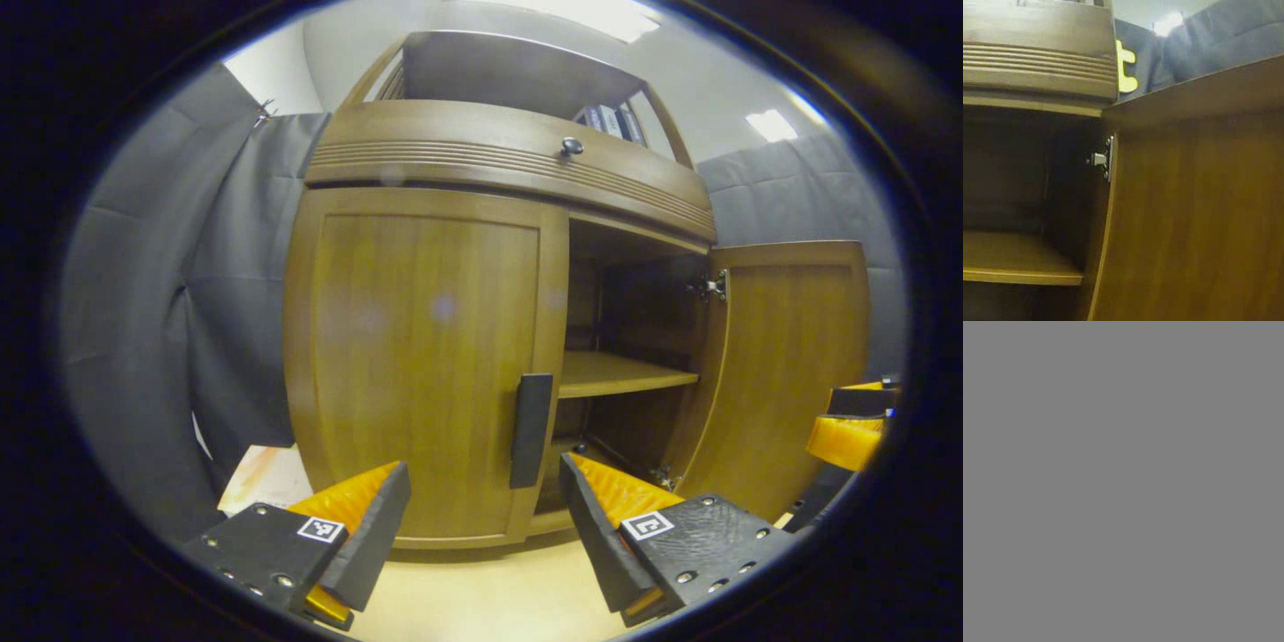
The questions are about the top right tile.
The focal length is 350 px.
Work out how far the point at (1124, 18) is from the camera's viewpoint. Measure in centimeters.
Around 129.1 cm.
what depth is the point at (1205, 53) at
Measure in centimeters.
Around 119.4 cm.
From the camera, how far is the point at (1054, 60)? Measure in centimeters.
About 36.5 cm from the camera.
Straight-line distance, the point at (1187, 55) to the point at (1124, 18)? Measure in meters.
Somewhere around 0.297 m.
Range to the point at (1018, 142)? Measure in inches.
25.4 in, roughly.
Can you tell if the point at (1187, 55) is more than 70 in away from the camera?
no
